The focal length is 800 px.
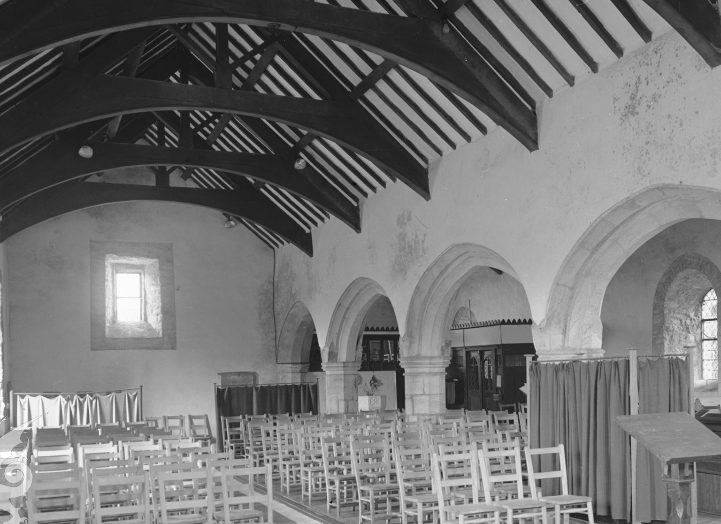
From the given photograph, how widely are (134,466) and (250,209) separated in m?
9.90

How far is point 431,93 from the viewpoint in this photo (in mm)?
10715

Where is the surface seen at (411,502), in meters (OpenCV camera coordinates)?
(0.52, 2.45, 8.18)

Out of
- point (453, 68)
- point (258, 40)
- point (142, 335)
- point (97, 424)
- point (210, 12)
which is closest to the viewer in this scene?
point (210, 12)

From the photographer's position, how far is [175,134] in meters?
16.9

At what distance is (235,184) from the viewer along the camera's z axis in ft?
55.3

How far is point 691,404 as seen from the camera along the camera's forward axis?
7.47m

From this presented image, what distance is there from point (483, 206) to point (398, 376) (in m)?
10.4

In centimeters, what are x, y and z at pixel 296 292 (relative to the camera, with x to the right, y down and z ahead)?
(-140, 67, 1754)

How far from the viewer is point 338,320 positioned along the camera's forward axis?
15787 millimetres

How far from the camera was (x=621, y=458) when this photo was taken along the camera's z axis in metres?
7.59

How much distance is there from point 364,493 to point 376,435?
2.95 feet

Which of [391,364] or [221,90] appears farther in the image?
[391,364]

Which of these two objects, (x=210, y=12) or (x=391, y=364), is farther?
(x=391, y=364)

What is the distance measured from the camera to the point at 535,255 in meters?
9.60

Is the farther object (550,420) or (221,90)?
(221,90)

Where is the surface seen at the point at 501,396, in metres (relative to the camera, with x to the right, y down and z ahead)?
(2.94, 2.81, 16.75)

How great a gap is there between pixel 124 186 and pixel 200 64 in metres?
2.96

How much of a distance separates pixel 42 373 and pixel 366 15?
11668 millimetres

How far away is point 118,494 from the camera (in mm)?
6253

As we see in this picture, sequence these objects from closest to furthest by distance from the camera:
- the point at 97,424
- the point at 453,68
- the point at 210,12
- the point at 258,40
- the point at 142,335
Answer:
the point at 210,12 < the point at 453,68 < the point at 258,40 < the point at 97,424 < the point at 142,335

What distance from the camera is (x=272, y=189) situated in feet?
53.0

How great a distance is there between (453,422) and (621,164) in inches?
151
